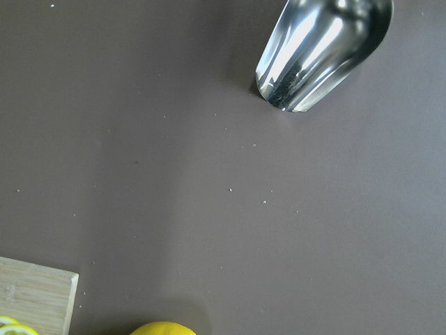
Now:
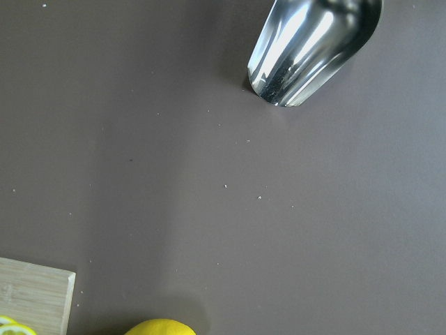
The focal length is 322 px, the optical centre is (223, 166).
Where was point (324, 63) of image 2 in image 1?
[332, 69]
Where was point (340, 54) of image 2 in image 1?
[349, 60]
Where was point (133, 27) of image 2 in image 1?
[141, 29]
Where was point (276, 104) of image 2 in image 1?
[283, 109]
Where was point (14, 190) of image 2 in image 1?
[18, 190]
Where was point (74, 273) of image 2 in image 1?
[77, 275]
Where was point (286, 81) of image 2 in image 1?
[293, 86]
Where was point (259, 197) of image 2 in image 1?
[264, 202]
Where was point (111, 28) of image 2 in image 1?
[119, 29]
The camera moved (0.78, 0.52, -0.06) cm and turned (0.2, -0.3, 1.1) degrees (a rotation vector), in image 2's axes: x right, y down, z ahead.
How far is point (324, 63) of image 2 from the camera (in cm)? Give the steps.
In image 1: (332, 69)
Lens distortion: small
Without the rotation = (332, 69) rotated by (-0.2, 0.3, -1.1) degrees = (332, 68)
Shift in x = 332 - 324 = 8 px, too small to triangulate
Depth ≈ 32.4 cm
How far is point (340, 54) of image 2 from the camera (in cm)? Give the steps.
In image 1: (349, 60)
Lens distortion: small
Without the rotation = (349, 60) rotated by (-0.2, 0.3, -1.1) degrees = (349, 59)
Shift in x = 349 - 340 = 9 px, too small to triangulate
Depth ≈ 32.0 cm
